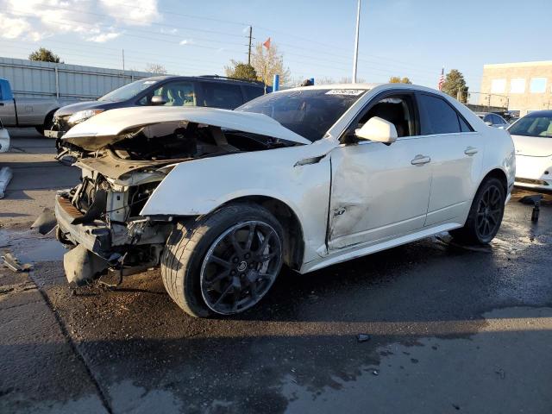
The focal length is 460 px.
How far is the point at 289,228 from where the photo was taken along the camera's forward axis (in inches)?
133

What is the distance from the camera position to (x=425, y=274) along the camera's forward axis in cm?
419

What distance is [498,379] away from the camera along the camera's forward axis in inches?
102

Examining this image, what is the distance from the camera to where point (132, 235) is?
9.17ft

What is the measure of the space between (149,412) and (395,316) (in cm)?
187

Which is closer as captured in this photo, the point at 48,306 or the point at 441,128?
the point at 48,306

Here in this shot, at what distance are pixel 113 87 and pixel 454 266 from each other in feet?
68.0

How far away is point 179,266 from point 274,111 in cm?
187

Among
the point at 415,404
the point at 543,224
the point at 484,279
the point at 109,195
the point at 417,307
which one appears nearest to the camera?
the point at 415,404

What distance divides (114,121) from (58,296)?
136 centimetres

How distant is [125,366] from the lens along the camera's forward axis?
254cm

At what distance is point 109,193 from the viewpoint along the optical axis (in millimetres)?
2949

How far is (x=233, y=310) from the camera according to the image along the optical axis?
3.11 m

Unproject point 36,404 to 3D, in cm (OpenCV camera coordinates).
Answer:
(-116, 96, 221)

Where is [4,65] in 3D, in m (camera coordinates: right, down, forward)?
(-11.05, -5.78, 18.55)

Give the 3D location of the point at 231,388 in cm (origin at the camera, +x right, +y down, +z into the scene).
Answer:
(-23, 96, 240)

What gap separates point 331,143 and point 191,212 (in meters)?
1.24

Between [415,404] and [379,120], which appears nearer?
[415,404]

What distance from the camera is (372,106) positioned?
3807mm

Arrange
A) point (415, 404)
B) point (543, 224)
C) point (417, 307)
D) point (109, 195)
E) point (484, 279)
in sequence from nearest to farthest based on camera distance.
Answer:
1. point (415, 404)
2. point (109, 195)
3. point (417, 307)
4. point (484, 279)
5. point (543, 224)

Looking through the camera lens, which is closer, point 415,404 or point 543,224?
point 415,404

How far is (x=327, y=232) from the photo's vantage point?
11.3ft

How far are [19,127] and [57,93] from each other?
765 cm
